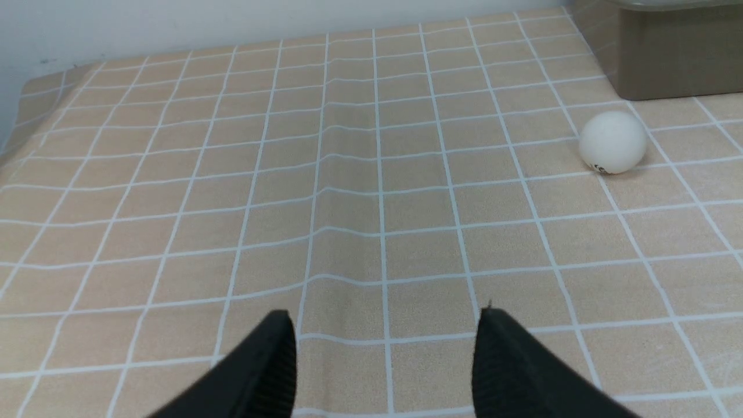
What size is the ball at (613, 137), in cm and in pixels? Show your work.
Actual size ≈ 3.9 cm
Edges: (613, 111), (613, 173)
Size in pixels = 173 − 111 = 62 px
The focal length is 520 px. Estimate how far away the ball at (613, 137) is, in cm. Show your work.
Depth = focal length × actual size / size in pixels = 520 × 3.9 / 62 = 32.7 cm
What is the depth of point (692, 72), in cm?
37.6
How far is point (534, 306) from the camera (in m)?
0.279
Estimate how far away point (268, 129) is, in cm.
43.5
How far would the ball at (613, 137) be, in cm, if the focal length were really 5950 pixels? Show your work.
Depth = focal length × actual size / size in pixels = 5950 × 3.9 / 62 = 374.3 cm
